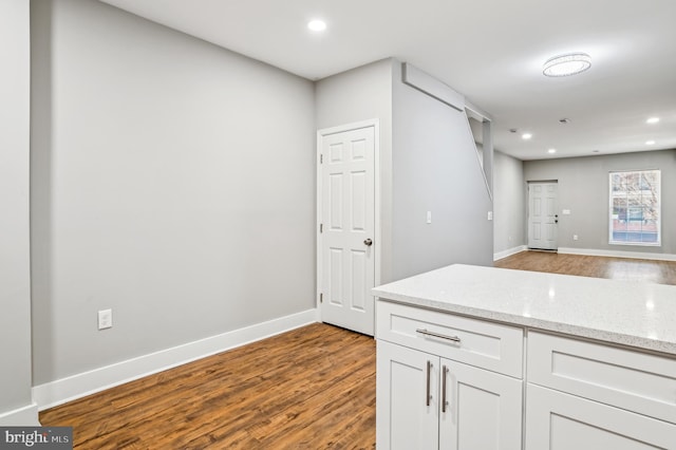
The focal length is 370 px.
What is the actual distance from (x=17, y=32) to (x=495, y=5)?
295 centimetres

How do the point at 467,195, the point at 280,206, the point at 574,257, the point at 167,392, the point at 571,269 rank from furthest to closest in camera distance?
the point at 574,257 → the point at 571,269 → the point at 467,195 → the point at 280,206 → the point at 167,392

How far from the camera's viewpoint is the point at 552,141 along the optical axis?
7.57m

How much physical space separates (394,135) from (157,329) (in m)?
2.57

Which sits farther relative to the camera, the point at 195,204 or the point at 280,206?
the point at 280,206

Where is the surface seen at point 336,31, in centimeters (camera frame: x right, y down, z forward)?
(-1, -154, 292)

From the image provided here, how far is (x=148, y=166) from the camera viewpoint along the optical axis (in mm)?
2703

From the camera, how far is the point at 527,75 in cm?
395

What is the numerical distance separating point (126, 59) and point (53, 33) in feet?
1.36

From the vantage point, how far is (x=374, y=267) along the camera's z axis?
353 centimetres

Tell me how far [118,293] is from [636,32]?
447 centimetres

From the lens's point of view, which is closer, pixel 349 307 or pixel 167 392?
pixel 167 392

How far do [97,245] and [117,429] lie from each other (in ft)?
3.76

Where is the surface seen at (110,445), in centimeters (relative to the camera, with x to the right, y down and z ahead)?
(-116, 112, 187)

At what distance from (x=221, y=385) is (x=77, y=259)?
4.10 feet

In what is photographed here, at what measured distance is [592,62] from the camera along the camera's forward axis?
3.59 meters

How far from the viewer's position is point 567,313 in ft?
4.01

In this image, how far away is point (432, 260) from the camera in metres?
4.02

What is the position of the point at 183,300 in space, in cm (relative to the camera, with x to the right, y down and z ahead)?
(-123, 60, 291)

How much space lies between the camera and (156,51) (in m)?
2.76

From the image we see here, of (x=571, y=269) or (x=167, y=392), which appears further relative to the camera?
(x=571, y=269)

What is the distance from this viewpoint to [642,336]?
1014 mm

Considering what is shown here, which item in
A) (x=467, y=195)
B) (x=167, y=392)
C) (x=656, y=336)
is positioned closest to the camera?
(x=656, y=336)
